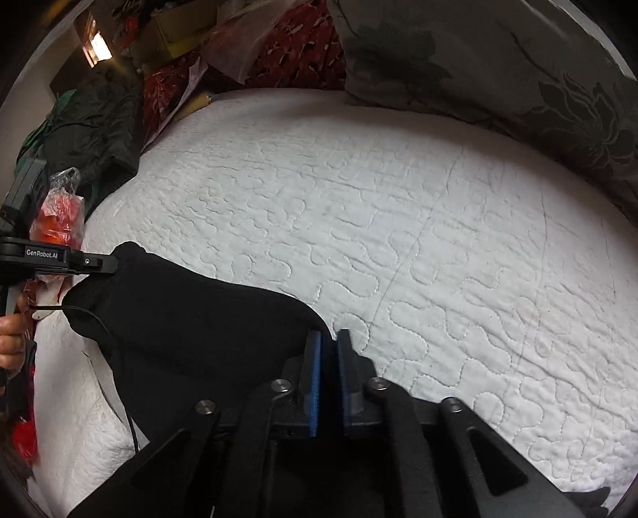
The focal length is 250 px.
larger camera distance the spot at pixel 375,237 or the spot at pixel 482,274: The spot at pixel 375,237
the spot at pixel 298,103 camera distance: 35 cm
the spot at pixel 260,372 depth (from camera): 12 cm
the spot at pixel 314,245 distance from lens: 17 cm
